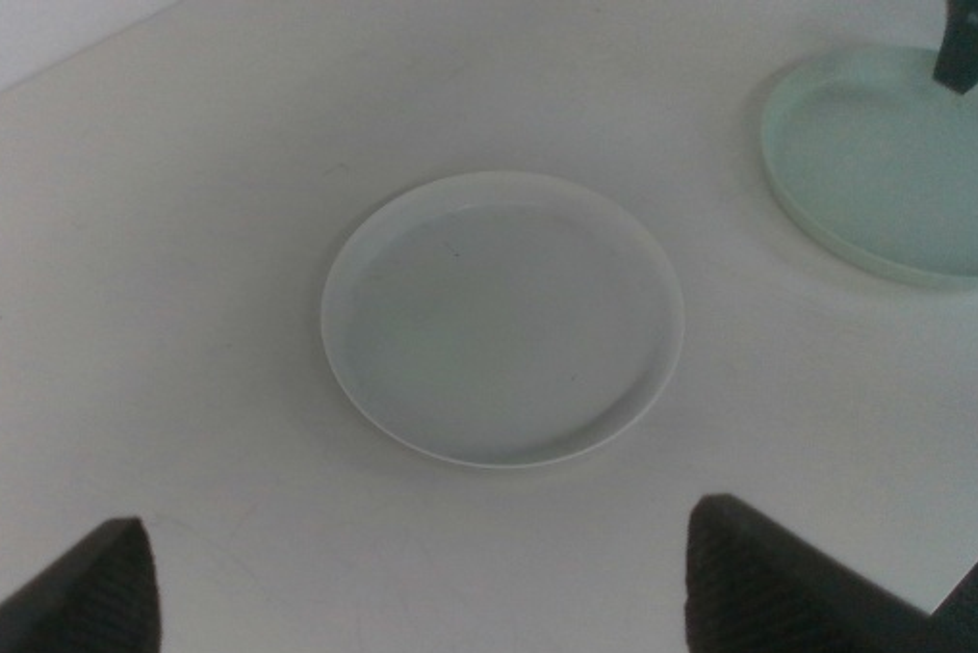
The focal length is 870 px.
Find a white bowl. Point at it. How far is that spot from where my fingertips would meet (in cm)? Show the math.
Where the fingertips would meet: pixel (430, 574), depth ~ 11.9 cm
White bowl: pixel (503, 316), depth ~ 46.9 cm
Ahead = object depth - fingertip depth = 46.9 - 11.9 = 35.0 cm
Right of the fingertips ~ 5.1 cm
Down from the fingertips ~ -4.7 cm
Total distance = sqrt(ahead**2 + right**2 + down**2) = sqrt(35.0**2 + 5.1**2 + (-4.7)**2) = 35.7 cm
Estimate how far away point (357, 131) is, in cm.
58.5
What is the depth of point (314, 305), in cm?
49.3
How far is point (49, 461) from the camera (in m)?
0.44
